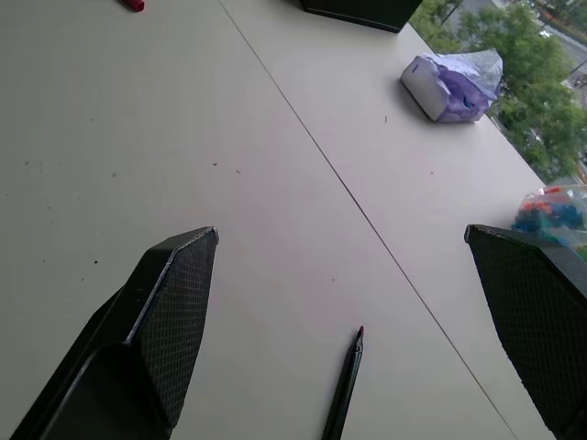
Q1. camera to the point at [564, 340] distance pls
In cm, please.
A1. ~6.3 cm

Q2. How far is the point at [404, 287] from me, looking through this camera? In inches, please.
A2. ~11.3 in

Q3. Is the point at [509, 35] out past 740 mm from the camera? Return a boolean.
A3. true

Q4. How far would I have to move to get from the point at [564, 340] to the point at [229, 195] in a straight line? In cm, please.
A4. ~22.4 cm

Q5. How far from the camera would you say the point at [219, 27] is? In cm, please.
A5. ~36.7 cm

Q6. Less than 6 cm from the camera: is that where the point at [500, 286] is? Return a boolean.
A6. false

